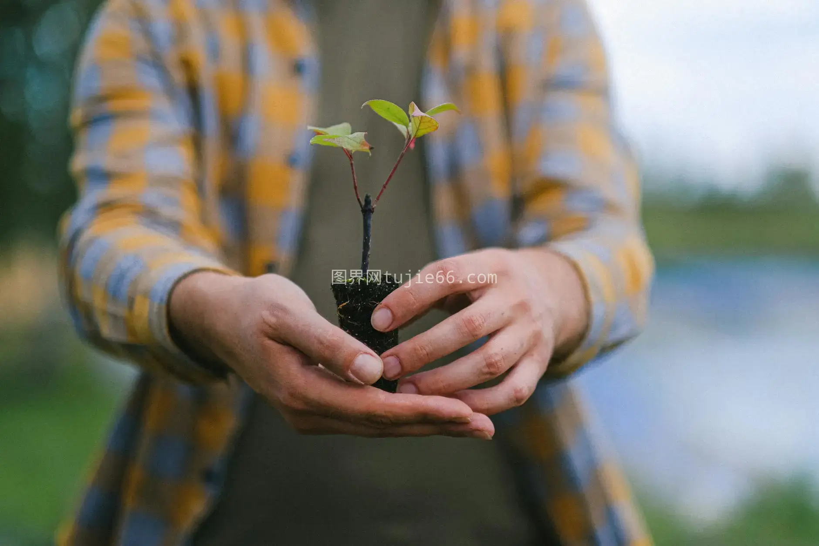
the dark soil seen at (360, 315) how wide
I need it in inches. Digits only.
1.5
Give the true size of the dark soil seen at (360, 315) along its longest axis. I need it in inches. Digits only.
2.4
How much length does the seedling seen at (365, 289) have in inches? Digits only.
5.6
